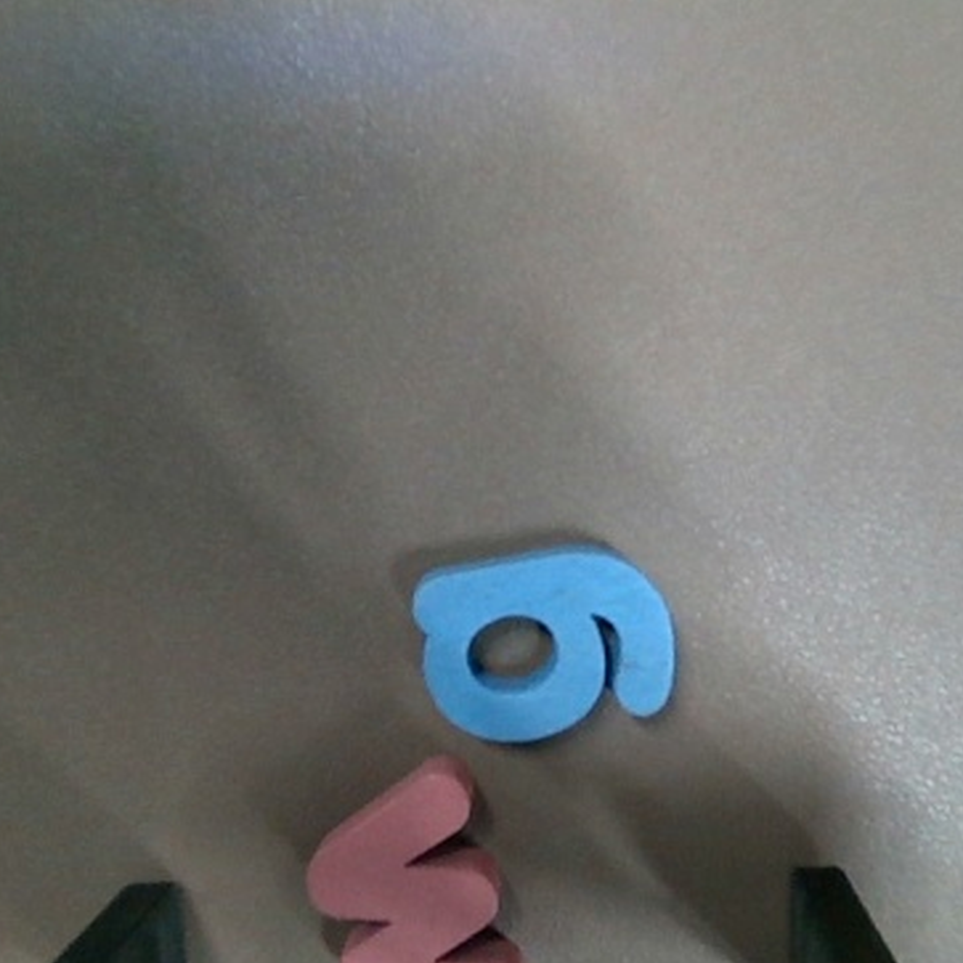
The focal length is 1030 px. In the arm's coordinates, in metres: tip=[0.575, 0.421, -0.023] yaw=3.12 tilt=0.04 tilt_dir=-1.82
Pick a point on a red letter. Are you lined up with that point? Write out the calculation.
Red letter: pixel (420, 929)
Where the gripper would land: (489, 884)
Offset right in the picture ≈ -0.008 m
Offset up in the picture ≈ 0.006 m (measured parallel to the ground, though from here the point appears below the landing spot)
Picture right, in the arm's axes = (cos(yaw), sin(yaw)) = (cos(3.12), sin(3.12)) = (-1.000, 0.022)
Picture up, in the arm's axes = (-sin(yaw), cos(yaw)) = (-0.022, -1.000)
Move = offset right · picture right + offset up · picture up = -0.008 · (-1.000, 0.022) + 0.006 · (-0.022, -1.000) = (0.008, -0.006) m
New position = tip + move = (0.575, 0.421) + (0.008, -0.006) = (0.583, 0.415) m
Distance to move = √(0.008² + (-0.006)²) = 0.010 m
Lined up (within 0.02 m)? 0.010 < 0.02, so yes
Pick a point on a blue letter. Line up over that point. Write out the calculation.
Blue letter: pixel (545, 640)
Where the gripper would land: (489, 884)
Offset right in the picture ≈ 0.009 m
Offset up in the picture ≈ 0.043 m
Picture right, in the arm's axes = (cos(yaw), sin(yaw)) = (cos(3.12), sin(3.12)) = (-1.000, 0.022)
Picture up, in the arm's axes = (-sin(yaw), cos(yaw)) = (-0.022, -1.000)
Move = offset right · picture right + offset up · picture up = 0.009 · (-1.000, 0.022) + 0.043 · (-0.022, -1.000) = (-0.010, -0.043) m
New position = tip + move = (0.575, 0.421) + (-0.010, -0.043) = (0.565, 0.378) m
Distance to move = √((-0.010)² + (-0.043)²) = 0.044 m
Already lined up (within 0.02 m)? 0.044 ≥ 0.02, so no
